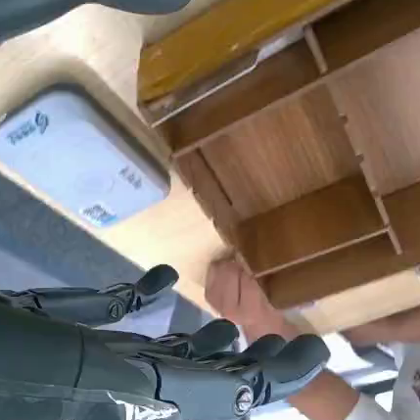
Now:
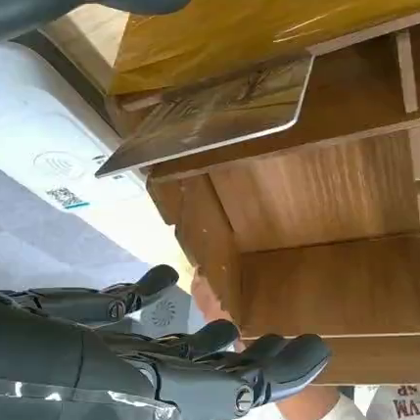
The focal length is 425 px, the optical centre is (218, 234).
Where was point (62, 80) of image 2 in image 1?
[94, 114]
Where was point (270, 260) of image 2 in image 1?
[264, 220]
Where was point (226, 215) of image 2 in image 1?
[225, 192]
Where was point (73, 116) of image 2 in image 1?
[105, 139]
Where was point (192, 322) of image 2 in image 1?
hidden
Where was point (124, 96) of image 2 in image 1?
[149, 101]
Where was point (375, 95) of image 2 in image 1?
[302, 70]
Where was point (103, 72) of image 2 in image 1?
[119, 108]
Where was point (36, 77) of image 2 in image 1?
[78, 114]
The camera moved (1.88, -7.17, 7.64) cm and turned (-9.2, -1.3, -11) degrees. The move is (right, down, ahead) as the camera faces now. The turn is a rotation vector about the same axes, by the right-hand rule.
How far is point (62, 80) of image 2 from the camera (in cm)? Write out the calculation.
In image 1: (94, 114)
Lens distortion: small
Corrected for the turn = (94, 114) rotated by (9.2, 1.3, 11) degrees = (130, 15)
Shift in x = 130 − 62 = 68 px
Pixels from centre = 130 − 218 = -88 px
Depth = (focal length × move right − pixels from centre × move ahead) / shift = (425 × 1.88 − (-88) × 7.64) / 68 = (799 − (-672.32)) / 68 = 1471.32 / 68 = 21.6 cm
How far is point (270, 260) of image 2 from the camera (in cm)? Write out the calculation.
In image 1: (264, 220)
Lens distortion: small
Corrected for the turn = (264, 220) rotated by (9.2, 1.3, 11) degrees = (283, 161)
Shift in y = 161 − 260 = -99 px
Pixels from centre = 161 − 234 = -73 px
Depth = (focal length × move down − pixels from centre × move ahead) / shift = (425 × (-7.17) − (-73) × 7.64) / (-99) = (-3047.25 − (-557.72)) / (-99) = -2489.53 / (-99) = 25.1 cm
